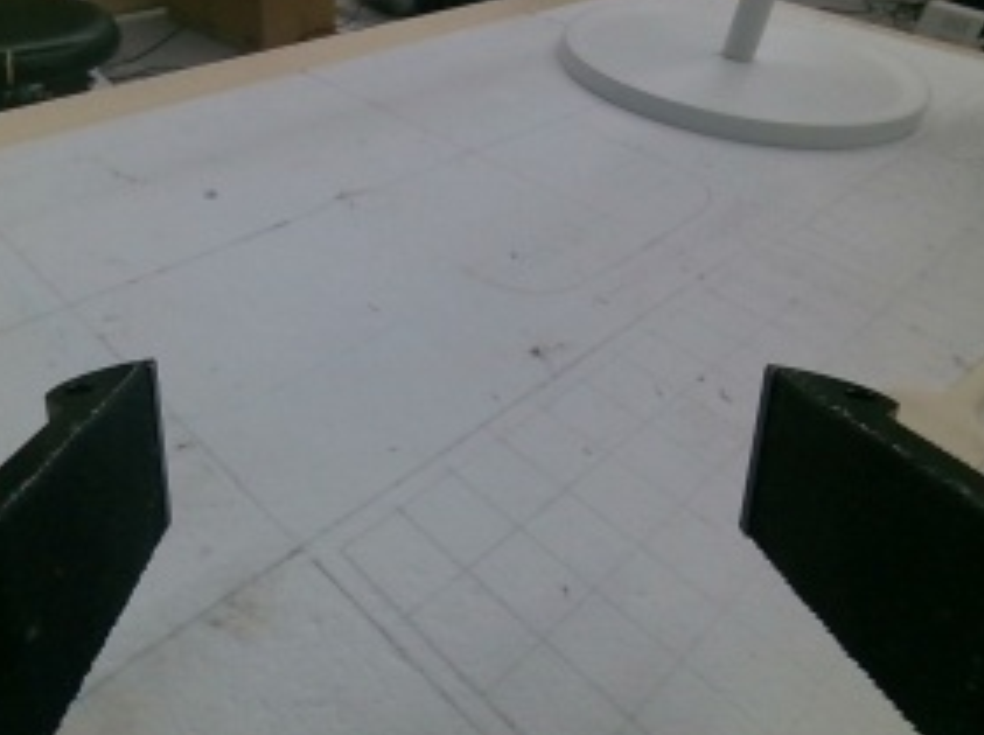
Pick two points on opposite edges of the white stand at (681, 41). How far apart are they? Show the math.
Actual size ≈ 19.8 cm
Opposite edges: (566, 35), (877, 52)
Size in pixels = √((877 − 566)² + (52 − 35)²) = 311 px
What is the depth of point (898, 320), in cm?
27.1
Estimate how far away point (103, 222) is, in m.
0.29
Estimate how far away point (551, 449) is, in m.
0.21
